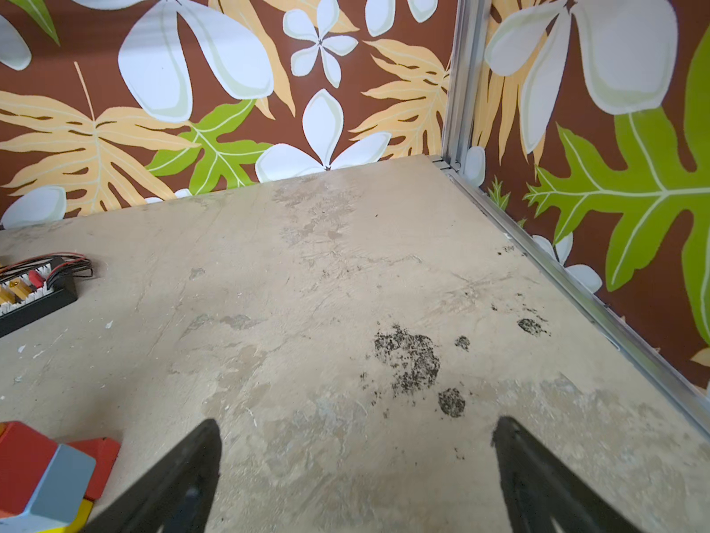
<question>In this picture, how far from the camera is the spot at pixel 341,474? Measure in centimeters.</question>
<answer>18.4 centimeters</answer>
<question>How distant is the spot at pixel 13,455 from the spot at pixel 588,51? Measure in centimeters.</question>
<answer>48.7 centimeters</answer>
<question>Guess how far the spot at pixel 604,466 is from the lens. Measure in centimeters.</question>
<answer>17.7 centimeters</answer>
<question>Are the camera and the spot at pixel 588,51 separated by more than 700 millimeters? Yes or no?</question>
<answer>no</answer>
